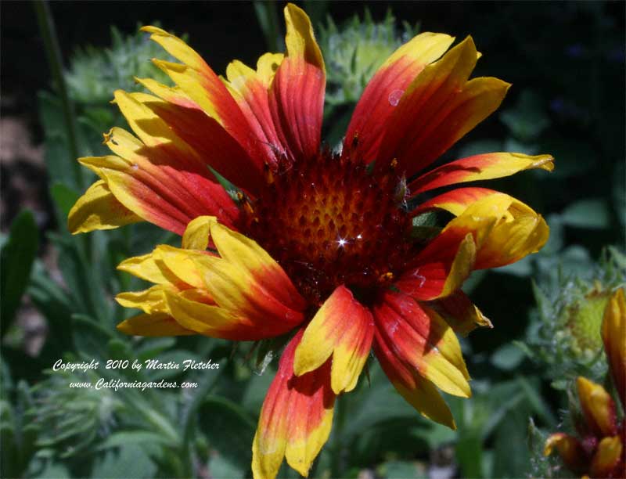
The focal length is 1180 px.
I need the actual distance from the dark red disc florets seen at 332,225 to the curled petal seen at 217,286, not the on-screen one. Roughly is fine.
I'd say 3 centimeters.
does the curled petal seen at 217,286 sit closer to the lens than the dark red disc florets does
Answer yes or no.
Yes.
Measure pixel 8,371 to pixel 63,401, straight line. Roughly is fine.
I get 4 centimeters.
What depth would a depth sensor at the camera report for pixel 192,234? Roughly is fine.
It's roughly 17 centimeters from the lens.
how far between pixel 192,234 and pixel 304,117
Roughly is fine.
It's about 4 centimeters.
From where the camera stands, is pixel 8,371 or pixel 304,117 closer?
Closer: pixel 304,117
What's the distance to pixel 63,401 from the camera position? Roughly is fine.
I'd say 23 centimeters.
